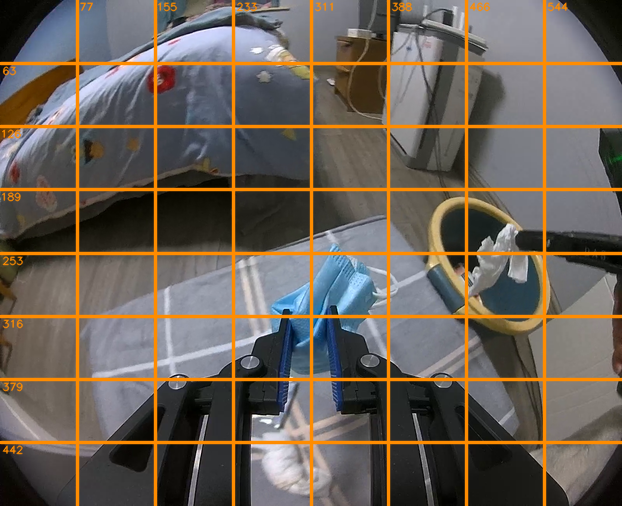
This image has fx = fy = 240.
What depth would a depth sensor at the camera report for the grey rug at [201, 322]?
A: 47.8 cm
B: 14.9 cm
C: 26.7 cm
C
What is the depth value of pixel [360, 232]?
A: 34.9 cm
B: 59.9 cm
A
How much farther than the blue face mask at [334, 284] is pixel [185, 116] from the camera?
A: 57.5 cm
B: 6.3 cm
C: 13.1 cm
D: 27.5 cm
D
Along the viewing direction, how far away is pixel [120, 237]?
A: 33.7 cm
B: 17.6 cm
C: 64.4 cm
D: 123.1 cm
C
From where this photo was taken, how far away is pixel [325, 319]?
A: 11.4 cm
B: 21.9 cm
A
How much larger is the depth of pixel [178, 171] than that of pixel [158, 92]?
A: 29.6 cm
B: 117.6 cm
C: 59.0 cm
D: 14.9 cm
D
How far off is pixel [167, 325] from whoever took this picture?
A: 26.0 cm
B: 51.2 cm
A
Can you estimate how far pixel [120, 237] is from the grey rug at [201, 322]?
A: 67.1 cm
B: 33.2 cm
A
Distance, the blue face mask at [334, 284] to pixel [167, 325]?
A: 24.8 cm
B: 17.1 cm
A
